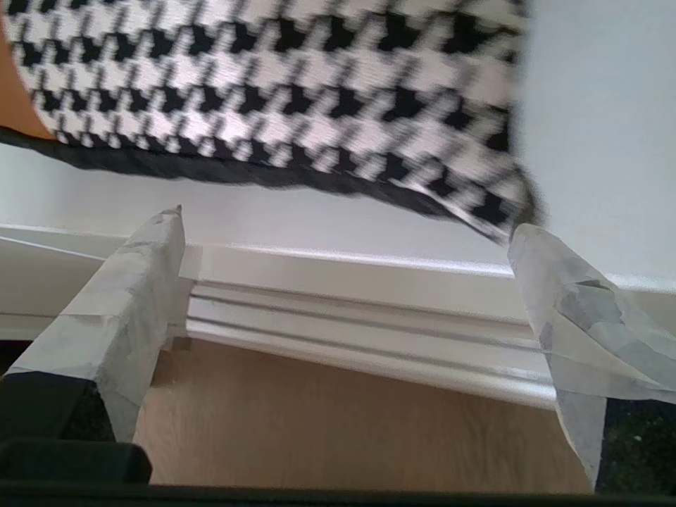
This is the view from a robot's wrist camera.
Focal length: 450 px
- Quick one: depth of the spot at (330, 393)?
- 75 cm
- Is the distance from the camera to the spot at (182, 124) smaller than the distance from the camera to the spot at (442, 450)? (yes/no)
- yes
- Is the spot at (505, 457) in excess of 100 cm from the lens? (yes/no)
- no
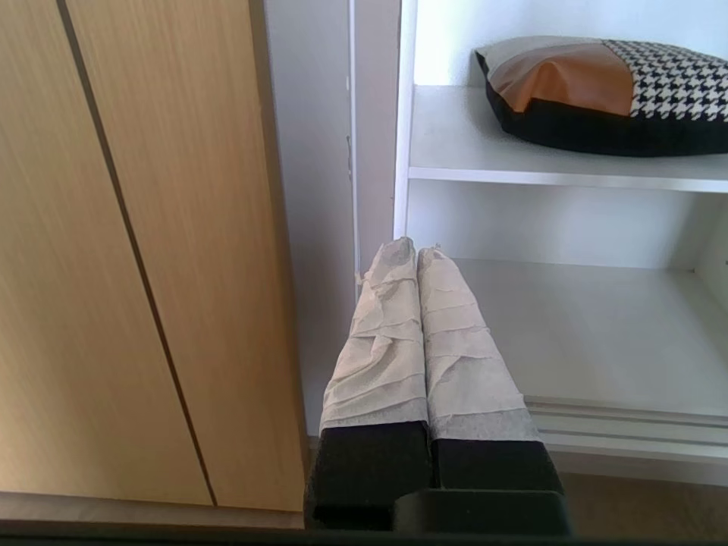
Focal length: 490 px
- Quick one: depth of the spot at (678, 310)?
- 111 cm
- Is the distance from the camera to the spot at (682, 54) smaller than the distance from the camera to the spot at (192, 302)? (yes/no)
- no
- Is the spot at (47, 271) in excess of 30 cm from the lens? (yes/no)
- yes
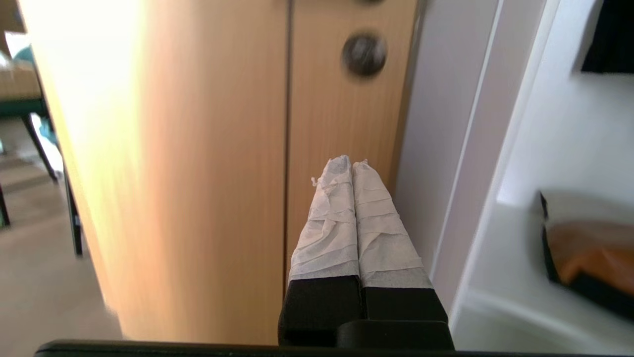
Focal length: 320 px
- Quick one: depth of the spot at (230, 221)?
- 51 cm
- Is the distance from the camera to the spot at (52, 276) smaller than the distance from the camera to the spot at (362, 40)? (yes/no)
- no
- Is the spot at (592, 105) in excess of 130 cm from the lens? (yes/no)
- no
